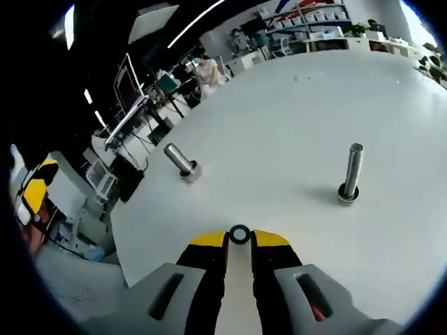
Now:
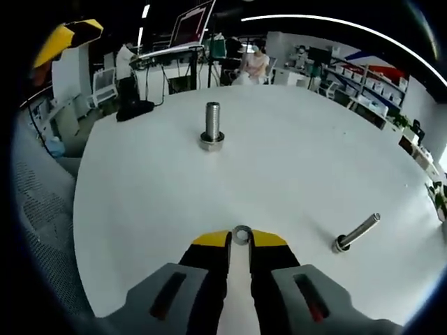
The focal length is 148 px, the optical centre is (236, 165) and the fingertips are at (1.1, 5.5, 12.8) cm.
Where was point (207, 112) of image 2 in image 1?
[168, 155]
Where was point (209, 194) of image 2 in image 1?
[204, 217]
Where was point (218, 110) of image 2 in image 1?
[176, 147]
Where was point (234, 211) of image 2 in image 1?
[228, 218]
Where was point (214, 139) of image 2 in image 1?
[191, 169]
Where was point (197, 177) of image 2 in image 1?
[191, 209]
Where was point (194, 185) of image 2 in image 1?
[191, 217]
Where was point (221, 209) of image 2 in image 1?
[217, 223]
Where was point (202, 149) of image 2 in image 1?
[187, 183]
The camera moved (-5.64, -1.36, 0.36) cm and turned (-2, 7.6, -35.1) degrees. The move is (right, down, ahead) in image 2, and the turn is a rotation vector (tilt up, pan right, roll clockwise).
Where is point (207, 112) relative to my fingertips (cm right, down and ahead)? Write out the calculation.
In image 1: (168, 155)
Lens distortion: too large to triangulate
Depth ≈ 18.1 cm
Right of the camera ≈ -3.8 cm
Down from the camera ≈ -6.8 cm
Offset = (right, down, depth) − fingertips = (-3.8, -6.8, 18.1) − (1.1, 5.5, 12.8) = (-4.9, -12.3, 5.3) cm
Between the fingers? no
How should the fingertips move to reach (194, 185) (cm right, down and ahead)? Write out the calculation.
In image 1: (191, 217)
Lens distortion: too large to triangulate
Depth ≈ 16.1 cm
Right of the camera ≈ -4.7 cm
Down from the camera ≈ 2.4 cm
Offset = (right, down, depth) − fingertips = (-4.7, 2.4, 16.1) − (1.1, 5.5, 12.8) = (-5.8, -3.1, 3.3) cm
Between the fingers? no
